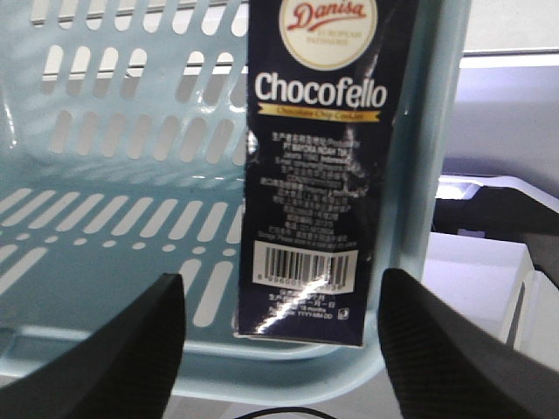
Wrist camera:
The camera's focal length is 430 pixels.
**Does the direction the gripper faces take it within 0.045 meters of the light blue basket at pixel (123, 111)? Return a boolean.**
false

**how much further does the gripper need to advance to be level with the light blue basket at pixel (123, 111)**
0.212 meters forward.

